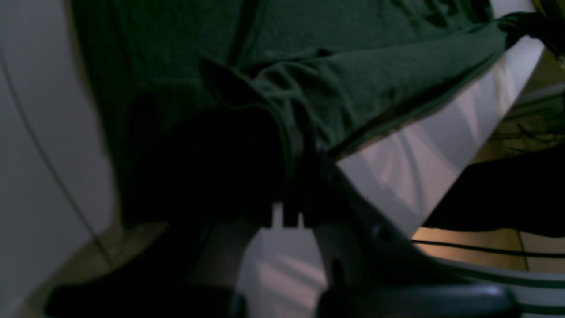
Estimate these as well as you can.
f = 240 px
Prompt: Is the spot at pixel (157, 43) more in the foreground than the spot at pixel (39, 193)? (yes/no)
Response: no

Prompt: Determine whether the spot at pixel (25, 257) is located at a distance greater than 200 millimetres from the camera. (yes/no)
Response: no

Prompt: please estimate depth for the spot at pixel (233, 47)
Response: 163 millimetres

Prompt: I need to know: is the spot at pixel (463, 158) nearer the camera than the spot at pixel (14, 198) is? (yes/no)
Response: no

Prompt: What's the distance to the spot at pixel (505, 85) from the camera position?
Response: 413 millimetres

Prompt: how far the spot at pixel (39, 193) from the spot at pixel (25, 257)
Response: 28 millimetres

Prompt: Report the point-to-point distance between the spot at pixel (463, 158) and the spot at pixel (157, 43).
Response: 347 millimetres

